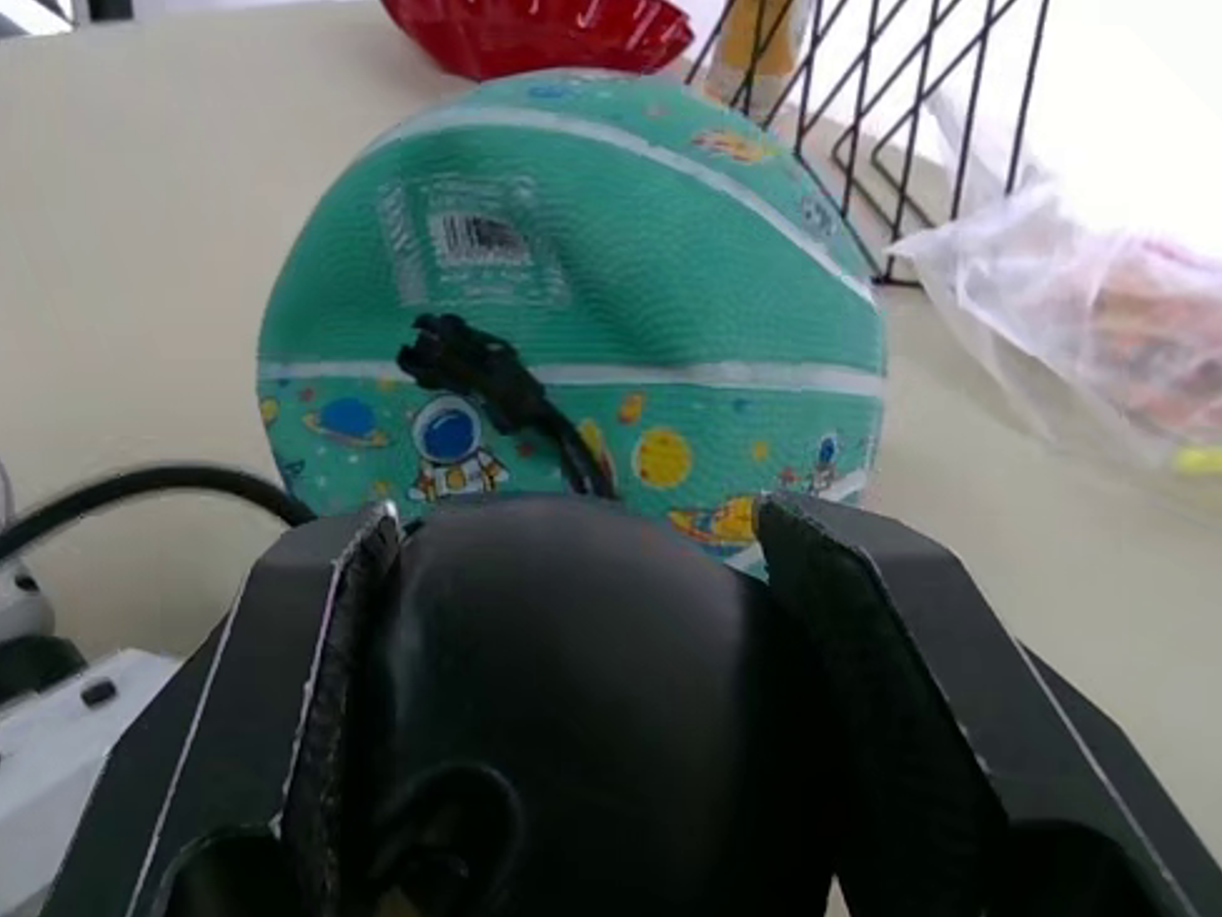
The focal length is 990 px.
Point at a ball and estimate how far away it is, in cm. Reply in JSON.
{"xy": [657, 251], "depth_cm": 21.1}
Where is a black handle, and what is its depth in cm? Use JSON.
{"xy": [554, 752], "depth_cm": 6.6}
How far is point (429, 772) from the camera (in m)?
0.067
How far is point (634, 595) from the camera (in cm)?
7.6
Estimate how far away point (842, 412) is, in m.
0.226
